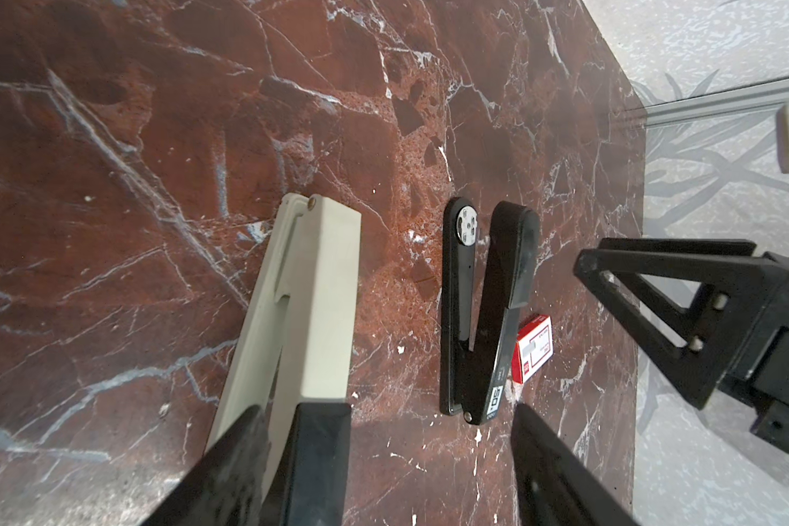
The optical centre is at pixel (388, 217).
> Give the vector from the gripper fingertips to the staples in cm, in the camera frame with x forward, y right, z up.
(26.2, 14.6, -7.2)
